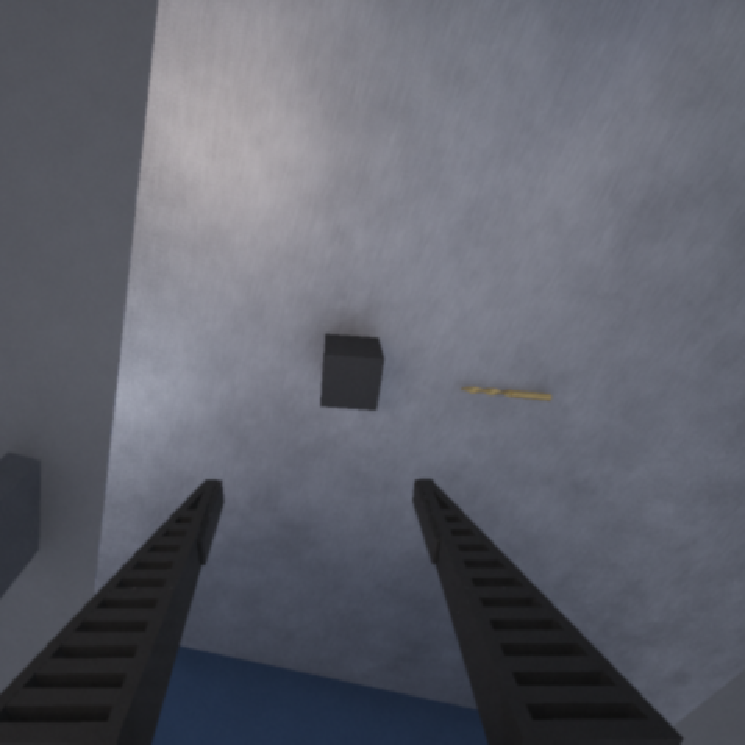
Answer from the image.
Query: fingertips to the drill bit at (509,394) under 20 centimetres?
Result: no
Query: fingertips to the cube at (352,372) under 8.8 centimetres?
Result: no
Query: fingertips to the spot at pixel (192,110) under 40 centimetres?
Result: yes
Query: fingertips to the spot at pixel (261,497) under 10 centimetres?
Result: no
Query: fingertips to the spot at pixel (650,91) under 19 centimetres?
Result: no
